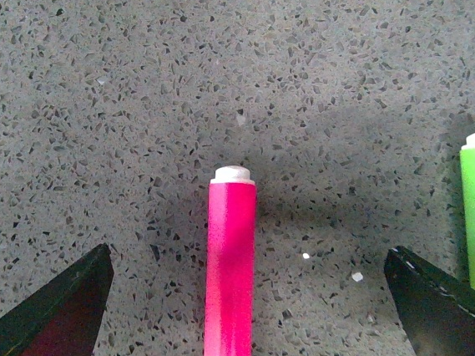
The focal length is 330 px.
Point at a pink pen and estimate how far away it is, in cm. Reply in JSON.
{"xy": [232, 189], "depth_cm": 10.3}
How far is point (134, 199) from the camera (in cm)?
11.6
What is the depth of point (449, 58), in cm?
11.8
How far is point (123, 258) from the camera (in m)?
0.114
